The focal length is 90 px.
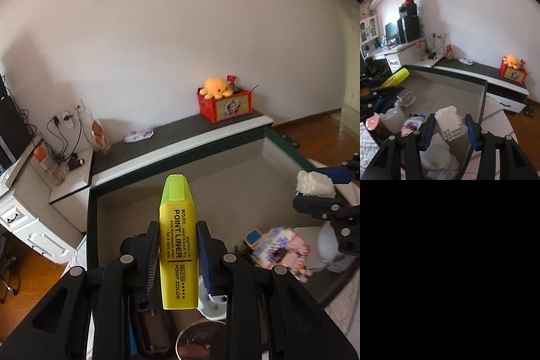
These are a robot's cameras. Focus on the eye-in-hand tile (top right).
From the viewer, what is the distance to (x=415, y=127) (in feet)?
0.403

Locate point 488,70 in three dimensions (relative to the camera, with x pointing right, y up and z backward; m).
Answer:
(0.470, 0.241, -0.937)

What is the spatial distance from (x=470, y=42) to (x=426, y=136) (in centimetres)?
110.5

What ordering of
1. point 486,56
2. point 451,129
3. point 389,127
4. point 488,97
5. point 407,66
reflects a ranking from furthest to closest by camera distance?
point 486,56, point 407,66, point 488,97, point 389,127, point 451,129

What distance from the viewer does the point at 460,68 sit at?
0.953 m

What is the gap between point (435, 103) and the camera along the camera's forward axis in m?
0.213

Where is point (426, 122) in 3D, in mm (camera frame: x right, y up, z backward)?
(-27, -37, -89)

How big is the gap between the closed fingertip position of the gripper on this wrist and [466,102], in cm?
9.8

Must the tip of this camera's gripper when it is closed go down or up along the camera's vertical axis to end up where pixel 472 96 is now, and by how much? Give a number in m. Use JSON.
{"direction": "up", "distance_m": 0.027}

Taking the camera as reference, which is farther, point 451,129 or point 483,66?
point 483,66

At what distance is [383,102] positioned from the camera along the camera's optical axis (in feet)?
0.634

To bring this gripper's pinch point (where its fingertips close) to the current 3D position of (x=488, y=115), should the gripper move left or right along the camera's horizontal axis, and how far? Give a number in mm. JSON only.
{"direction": "right", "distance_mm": 92}

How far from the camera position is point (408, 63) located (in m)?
0.944

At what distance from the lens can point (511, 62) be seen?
703 millimetres

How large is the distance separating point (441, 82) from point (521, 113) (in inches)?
52.10

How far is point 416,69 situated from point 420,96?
0.094m

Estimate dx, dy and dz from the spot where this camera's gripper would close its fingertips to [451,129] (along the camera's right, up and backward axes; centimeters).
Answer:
(0.2, 0.1, 4.2)

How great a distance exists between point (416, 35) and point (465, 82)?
1.119 meters

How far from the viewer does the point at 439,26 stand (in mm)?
901

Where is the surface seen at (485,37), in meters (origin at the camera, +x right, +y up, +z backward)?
(0.414, 0.632, -0.813)

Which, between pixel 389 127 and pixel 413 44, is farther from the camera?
pixel 413 44

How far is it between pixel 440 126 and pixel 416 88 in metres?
0.195

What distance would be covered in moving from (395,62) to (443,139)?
1.041 m

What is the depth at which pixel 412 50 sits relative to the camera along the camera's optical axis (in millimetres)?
921

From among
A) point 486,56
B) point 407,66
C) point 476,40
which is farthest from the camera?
point 486,56

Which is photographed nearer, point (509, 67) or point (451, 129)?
point (451, 129)

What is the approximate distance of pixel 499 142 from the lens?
0.195 ft
